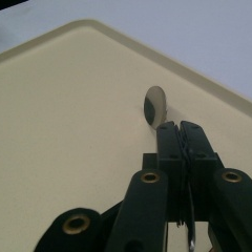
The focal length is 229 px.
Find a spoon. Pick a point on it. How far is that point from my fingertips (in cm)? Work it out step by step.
Where the fingertips would meet: at (176, 139), depth ≈ 11.2 cm
Spoon: at (155, 103), depth ≈ 19.1 cm
Forward = object depth − fingertip depth = 19.1 − 11.2 = 7.9 cm
Right of the fingertips ≈ -1.1 cm
Down from the fingertips ≈ -2.5 cm
Distance = √(forward² + right² + down²) = √(7.9² + (-1.1)² + (-2.5)²) = 8.4 cm
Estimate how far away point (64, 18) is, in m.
0.38
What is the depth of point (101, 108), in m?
0.23
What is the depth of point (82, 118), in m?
0.23
